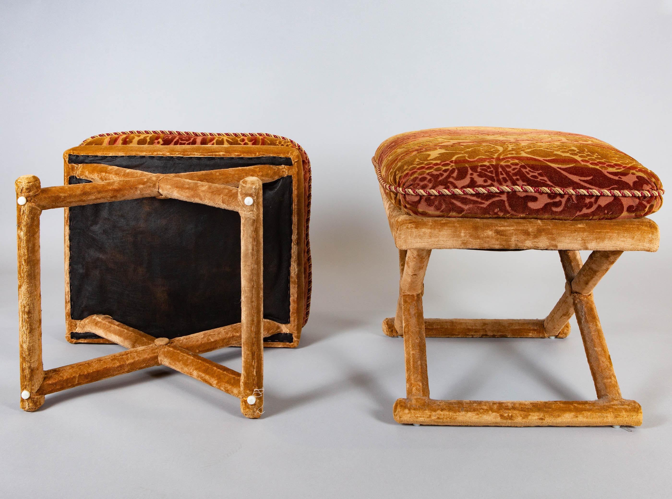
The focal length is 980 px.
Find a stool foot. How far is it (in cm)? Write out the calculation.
Position in the image: (519, 413)
Edges: (394, 411), (639, 413)
Span in the image = √((639 - 394)² + (413 - 411)²) = 245 px
Physical span ≈ 41.4 cm
Distance from the camera = focal length × physical span / span in the image = 980 × 41.4 / 245 = 165.6 cm
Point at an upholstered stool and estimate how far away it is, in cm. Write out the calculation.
Position in the image: (514, 217)
Edges: (504, 129), (526, 425)
Span in the image = √((526 - 504)² + (425 - 129)²) = 297 px
Physical span ≈ 48.1 cm
Distance from the camera = focal length × physical span / span in the image = 980 × 48.1 / 297 = 158.7 cm
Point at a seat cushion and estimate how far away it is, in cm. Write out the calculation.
Position in the image: (513, 175)
Edges: (374, 165), (660, 185)
Span in the image = √((660 - 374)² + (185 - 165)²) = 287 px
Physical span ≈ 45.9 cm
Distance from the camera = focal length × physical span / span in the image = 980 × 45.9 / 287 = 156.7 cm
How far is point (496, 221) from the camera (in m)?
1.574
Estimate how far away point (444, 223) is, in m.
1.567
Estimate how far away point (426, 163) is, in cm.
157.8
